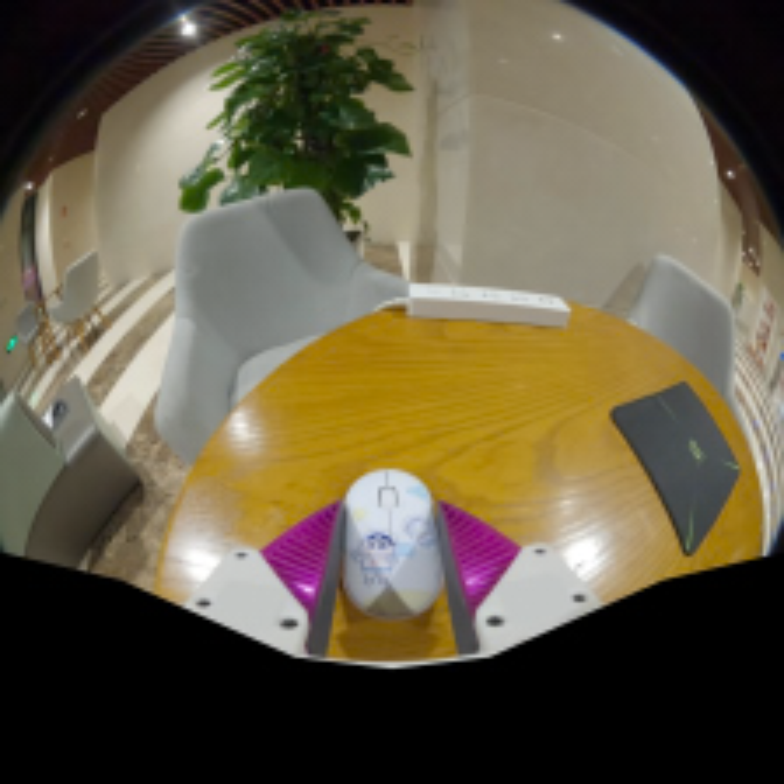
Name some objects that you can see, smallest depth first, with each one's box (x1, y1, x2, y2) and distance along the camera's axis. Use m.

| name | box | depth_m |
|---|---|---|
| white power strip | [410, 284, 570, 326] | 0.384 |
| gray armchair | [154, 189, 410, 462] | 0.792 |

